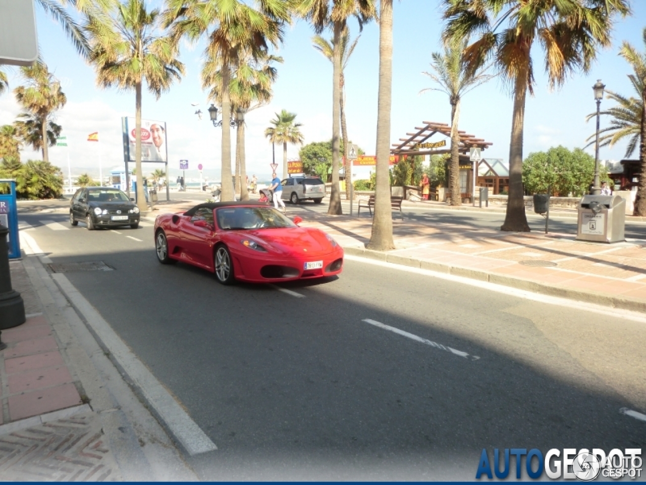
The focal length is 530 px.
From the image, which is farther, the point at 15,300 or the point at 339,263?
the point at 339,263

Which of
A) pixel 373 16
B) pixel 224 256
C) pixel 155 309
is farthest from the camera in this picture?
pixel 373 16

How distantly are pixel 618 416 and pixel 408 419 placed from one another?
1549 mm

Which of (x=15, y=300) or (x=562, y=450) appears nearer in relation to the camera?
(x=562, y=450)

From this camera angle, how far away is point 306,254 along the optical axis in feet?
26.9

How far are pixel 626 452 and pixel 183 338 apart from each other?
13.9ft

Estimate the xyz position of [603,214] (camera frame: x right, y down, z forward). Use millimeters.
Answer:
(6447, -632, 12234)

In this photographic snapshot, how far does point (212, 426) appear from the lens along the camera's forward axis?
3770 millimetres

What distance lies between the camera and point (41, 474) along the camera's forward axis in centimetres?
311

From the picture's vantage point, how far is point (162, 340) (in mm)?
5785

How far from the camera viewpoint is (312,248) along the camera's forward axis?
841 centimetres

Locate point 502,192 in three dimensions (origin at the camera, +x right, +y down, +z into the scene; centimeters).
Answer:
(1330, -372, 3944)

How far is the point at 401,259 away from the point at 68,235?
11.5 m

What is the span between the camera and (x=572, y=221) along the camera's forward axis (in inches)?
831

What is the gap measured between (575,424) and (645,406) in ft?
2.36

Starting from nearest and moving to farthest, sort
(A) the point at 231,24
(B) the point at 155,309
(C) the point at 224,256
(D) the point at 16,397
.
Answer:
1. (D) the point at 16,397
2. (B) the point at 155,309
3. (C) the point at 224,256
4. (A) the point at 231,24

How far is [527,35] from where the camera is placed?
1415 cm

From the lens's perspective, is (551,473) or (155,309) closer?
(551,473)

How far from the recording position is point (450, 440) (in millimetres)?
3557

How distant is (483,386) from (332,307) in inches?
118

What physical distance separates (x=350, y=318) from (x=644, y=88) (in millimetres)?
20687

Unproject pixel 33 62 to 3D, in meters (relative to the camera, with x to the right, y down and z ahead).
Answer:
(-2.29, -1.43, 4.21)

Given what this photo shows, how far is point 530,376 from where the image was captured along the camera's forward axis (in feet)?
15.4
